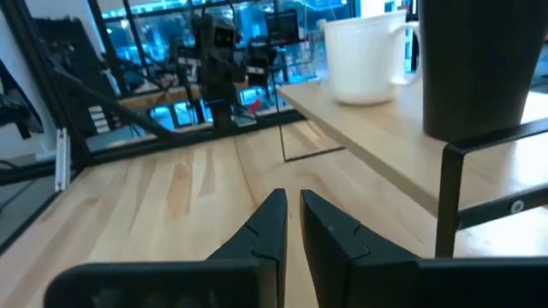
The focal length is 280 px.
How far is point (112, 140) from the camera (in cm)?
79.2
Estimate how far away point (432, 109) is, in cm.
20.7
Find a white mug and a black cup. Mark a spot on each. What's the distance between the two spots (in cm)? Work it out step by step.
White mug: pixel (364, 39), depth ≈ 26.8 cm
Black cup: pixel (482, 34), depth ≈ 16.6 cm
Difference across the image ≈ 5.4 cm
Depth difference = 26.8 - 16.6 = 10.2 cm
Total distance = √(difference across the image² + depth difference²) = √(5.4² + 10.2²) = 11.5 cm
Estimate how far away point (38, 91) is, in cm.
61.6
